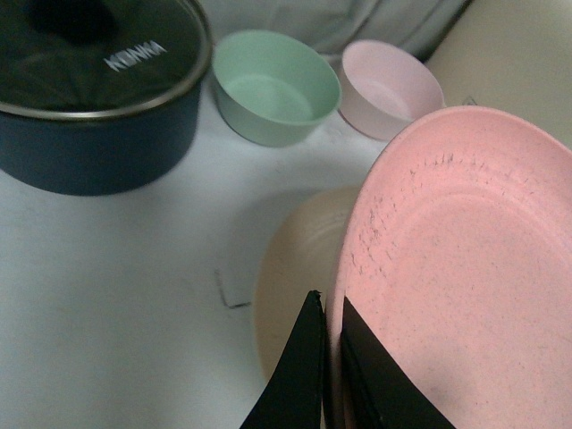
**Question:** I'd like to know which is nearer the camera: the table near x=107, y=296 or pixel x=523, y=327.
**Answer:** pixel x=523, y=327

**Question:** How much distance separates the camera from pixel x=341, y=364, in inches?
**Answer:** roughly 3.1 inches

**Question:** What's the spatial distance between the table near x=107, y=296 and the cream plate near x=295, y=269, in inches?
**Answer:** roughly 5.0 inches

